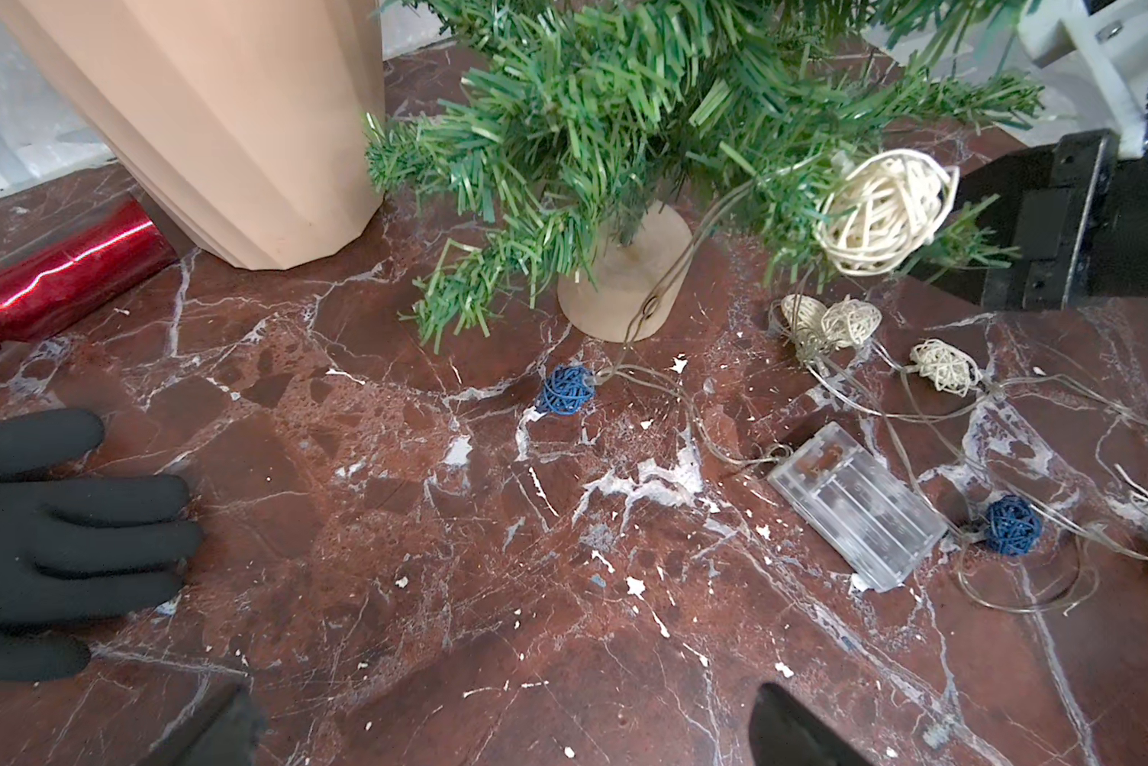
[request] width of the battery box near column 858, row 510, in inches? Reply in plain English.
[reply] The estimated width of the battery box near column 858, row 510 is 2.1 in.
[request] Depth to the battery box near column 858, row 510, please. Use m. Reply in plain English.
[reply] In camera coordinates, the battery box near column 858, row 510 has a depth of 0.282 m.
